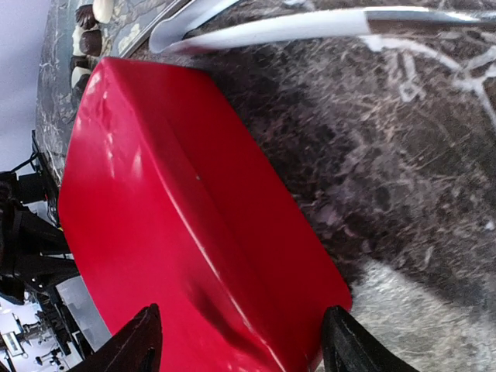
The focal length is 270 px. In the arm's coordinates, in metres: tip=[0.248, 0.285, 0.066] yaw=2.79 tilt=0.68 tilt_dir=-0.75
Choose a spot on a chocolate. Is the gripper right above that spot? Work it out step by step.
Chocolate: pixel (90, 43)
Spot straight below the gripper: (241, 321)
Gap right in the image: about -0.218 m
Gap up in the image: about 0.173 m
Image right, in the arm's axes = (cos(yaw), sin(yaw)) = (cos(2.79), sin(2.79)) = (-0.939, 0.344)
Image up, in the arm's axes = (-sin(yaw), cos(yaw)) = (-0.344, -0.939)
Move = gap right * image right + gap up * image up = -0.218 * (-0.939, 0.344) + 0.173 * (-0.344, -0.939) = (0.145, -0.237) m
Goal = tip + move = (0.248, 0.285) + (0.145, -0.237) = (0.393, 0.048) m
Length of the move = sqrt(0.145^2 + (-0.237)^2) = 0.278 m
Lined up (within 0.02 m)? 0.278 >= 0.02, so no
